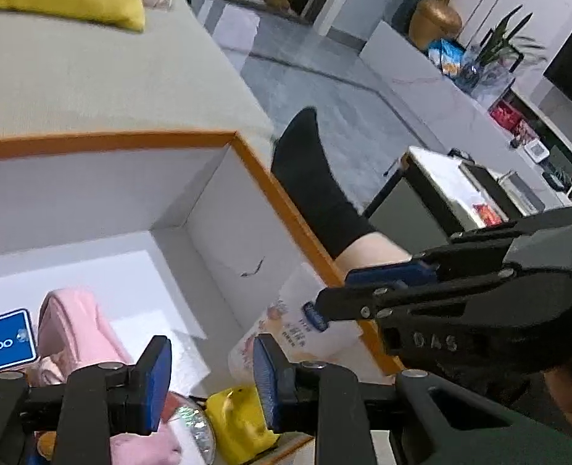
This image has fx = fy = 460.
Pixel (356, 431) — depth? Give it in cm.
7 centimeters.
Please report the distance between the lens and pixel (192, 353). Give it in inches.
12 inches.
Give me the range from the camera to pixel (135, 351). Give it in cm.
29 centimeters.
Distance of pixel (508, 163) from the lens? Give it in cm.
199 centimeters.
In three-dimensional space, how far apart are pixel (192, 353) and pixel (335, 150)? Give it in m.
1.44 meters.
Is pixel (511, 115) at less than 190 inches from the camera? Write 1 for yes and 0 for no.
1
